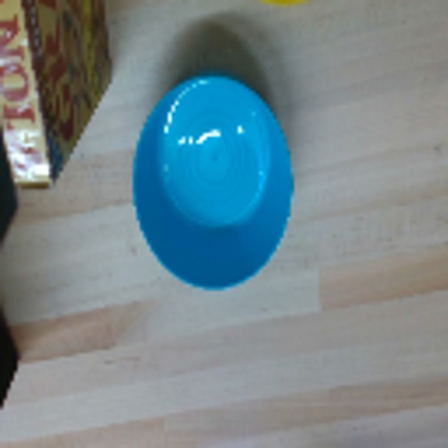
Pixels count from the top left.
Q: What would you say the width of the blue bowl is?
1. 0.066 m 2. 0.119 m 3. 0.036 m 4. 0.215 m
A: 2
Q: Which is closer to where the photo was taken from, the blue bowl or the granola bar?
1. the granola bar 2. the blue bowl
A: 1
